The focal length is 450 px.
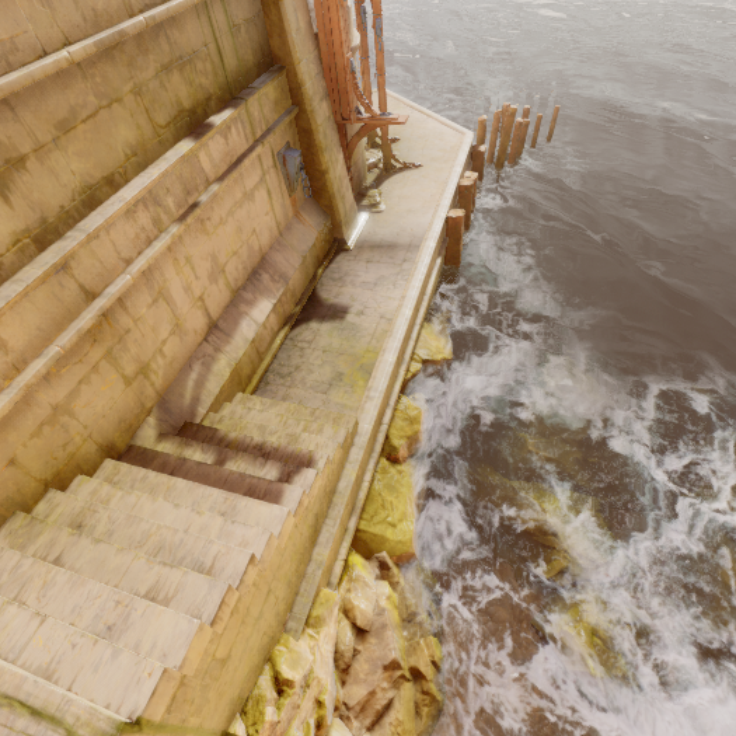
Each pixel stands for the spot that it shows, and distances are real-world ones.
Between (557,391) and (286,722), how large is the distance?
7.74 metres

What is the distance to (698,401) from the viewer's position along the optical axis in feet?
32.9

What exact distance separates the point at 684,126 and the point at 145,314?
22044 millimetres

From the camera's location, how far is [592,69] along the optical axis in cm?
2371

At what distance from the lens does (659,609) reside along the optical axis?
7.05 m

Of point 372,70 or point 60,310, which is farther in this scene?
point 372,70

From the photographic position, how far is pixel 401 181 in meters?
12.9

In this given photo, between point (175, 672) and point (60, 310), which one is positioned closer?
point (175, 672)

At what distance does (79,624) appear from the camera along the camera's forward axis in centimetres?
370

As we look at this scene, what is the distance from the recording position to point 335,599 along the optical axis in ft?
20.3

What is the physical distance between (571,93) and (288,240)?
20.0 meters

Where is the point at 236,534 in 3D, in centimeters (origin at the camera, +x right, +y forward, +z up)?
(-140, 471, -177)

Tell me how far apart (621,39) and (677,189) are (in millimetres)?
17136

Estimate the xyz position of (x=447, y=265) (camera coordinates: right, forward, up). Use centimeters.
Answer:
(222, 1266, 286)

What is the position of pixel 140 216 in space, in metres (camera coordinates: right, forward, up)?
(-2.93, 5.70, 1.94)

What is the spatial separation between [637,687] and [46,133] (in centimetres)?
1005

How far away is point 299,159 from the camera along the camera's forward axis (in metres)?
8.84

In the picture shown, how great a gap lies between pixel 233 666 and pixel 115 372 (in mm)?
3717

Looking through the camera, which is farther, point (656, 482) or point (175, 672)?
point (656, 482)

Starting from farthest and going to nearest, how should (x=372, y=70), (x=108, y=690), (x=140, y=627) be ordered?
1. (x=372, y=70)
2. (x=140, y=627)
3. (x=108, y=690)

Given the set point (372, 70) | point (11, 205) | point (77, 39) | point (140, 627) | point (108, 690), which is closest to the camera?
point (108, 690)

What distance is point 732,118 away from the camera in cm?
1858

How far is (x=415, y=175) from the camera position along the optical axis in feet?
42.7
